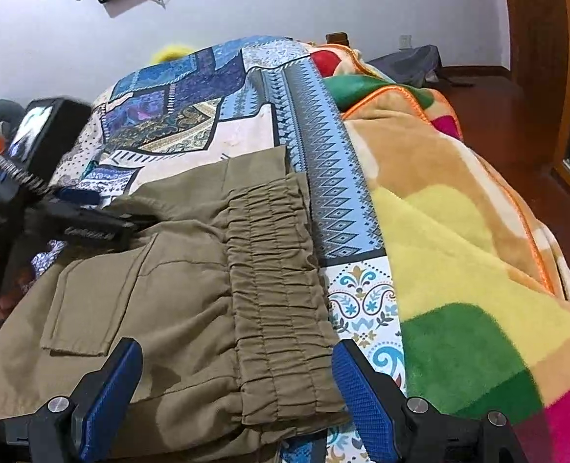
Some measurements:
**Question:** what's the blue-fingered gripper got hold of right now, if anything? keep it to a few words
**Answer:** nothing gripped, its fingers are open

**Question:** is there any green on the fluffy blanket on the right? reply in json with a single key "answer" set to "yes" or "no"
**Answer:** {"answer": "yes"}

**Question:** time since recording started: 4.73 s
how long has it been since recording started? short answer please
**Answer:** 4.73 s

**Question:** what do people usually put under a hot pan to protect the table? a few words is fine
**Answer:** a trivet or heat mat

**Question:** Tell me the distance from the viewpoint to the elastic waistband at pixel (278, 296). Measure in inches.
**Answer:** Roughly 6 inches.

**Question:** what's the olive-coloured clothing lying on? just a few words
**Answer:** a blue and white patterned bedspread

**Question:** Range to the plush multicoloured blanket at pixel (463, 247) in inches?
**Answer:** Roughly 8 inches.

